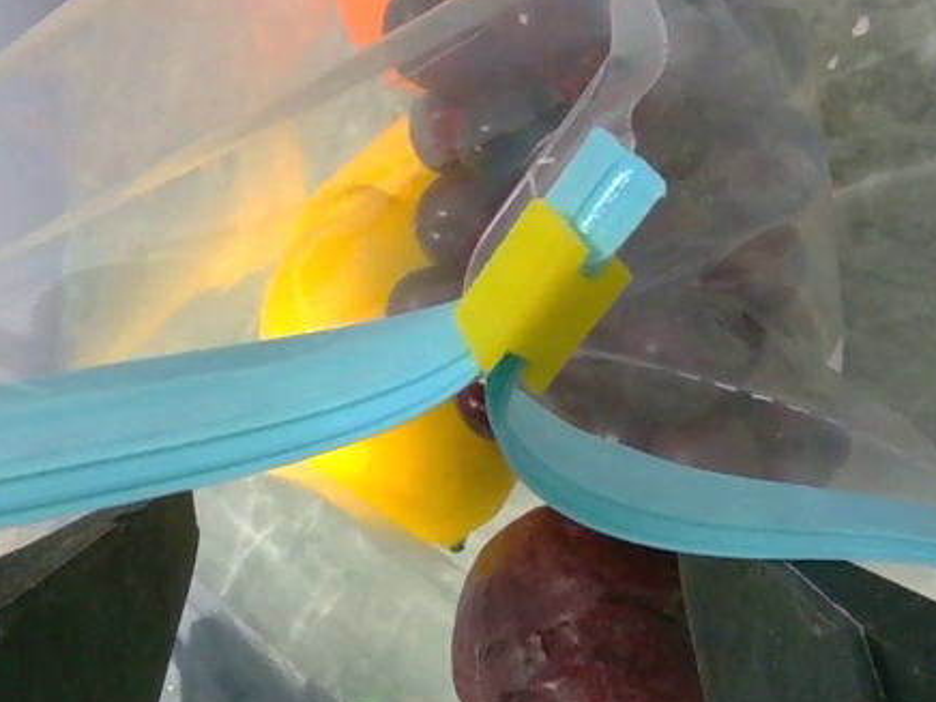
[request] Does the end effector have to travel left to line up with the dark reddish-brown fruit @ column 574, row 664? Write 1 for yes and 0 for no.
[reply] 0
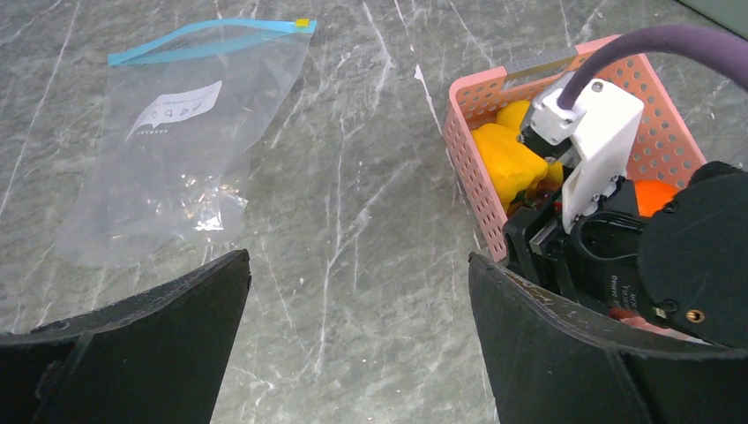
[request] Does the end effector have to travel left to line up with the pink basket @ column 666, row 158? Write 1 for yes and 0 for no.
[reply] 0
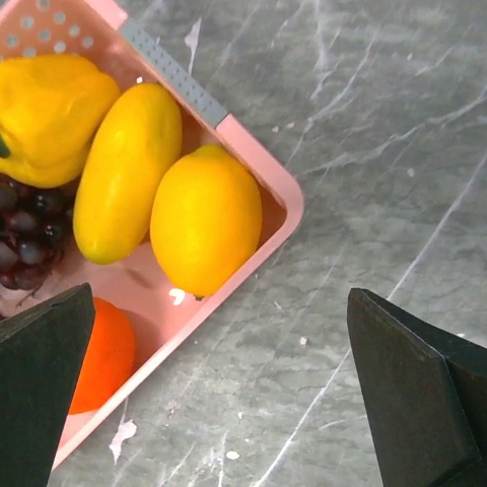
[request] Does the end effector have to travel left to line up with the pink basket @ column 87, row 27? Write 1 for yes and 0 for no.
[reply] 1
